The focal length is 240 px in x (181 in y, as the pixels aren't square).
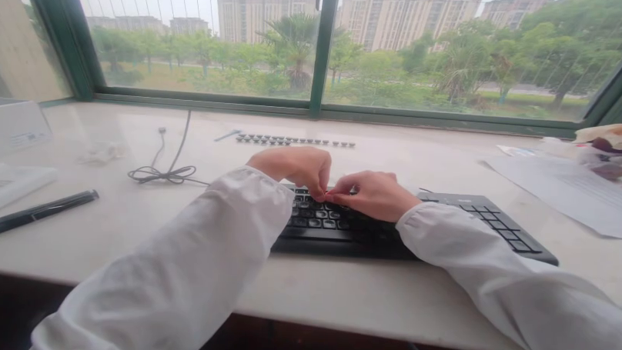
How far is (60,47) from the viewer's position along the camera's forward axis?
71.5cm

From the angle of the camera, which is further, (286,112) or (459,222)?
(286,112)

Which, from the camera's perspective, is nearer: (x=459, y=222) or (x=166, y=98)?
(x=459, y=222)

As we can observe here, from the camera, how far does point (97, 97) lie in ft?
2.857

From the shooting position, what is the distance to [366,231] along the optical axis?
0.332 metres

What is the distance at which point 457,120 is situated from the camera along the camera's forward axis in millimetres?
845

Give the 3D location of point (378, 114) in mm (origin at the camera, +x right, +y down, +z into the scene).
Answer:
(248, -294, 846)

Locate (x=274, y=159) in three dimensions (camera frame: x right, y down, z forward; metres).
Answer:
(-0.042, -0.024, 0.267)

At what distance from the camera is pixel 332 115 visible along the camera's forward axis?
0.847m

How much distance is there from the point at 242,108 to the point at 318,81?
0.329m

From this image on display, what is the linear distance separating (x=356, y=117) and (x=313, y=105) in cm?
17.4

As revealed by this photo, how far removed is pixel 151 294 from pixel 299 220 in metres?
0.179

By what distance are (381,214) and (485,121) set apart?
0.831 m

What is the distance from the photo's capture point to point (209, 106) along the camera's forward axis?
2.818 feet

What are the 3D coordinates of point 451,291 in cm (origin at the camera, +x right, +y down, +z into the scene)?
(14.2, 15.2, 28.6)

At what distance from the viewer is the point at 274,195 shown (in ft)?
0.801

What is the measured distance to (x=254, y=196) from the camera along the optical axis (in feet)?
0.751

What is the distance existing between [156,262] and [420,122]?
917 mm

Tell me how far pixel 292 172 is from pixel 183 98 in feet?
2.781

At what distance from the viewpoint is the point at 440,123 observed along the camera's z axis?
0.865 meters
